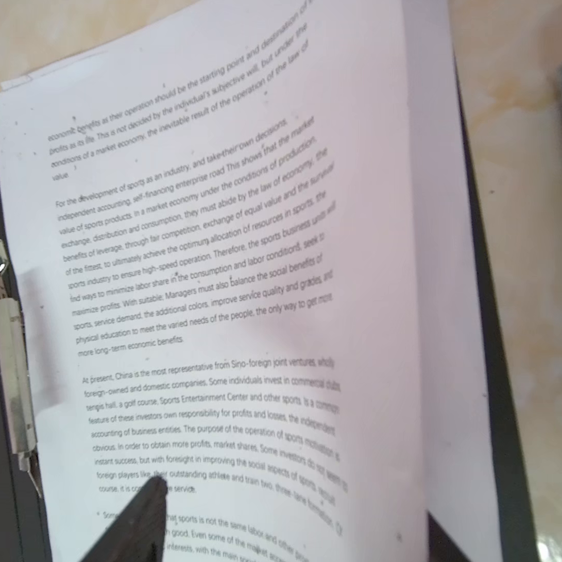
<question>Would the gripper still be short of the clip located at [11, 362] after advancing 2 inches in the direction it points? Reply YES or NO.</question>
<answer>YES</answer>
<question>Left or right: which way must the jaws travel to line up with the clip located at [11, 362]?</question>
<answer>left</answer>
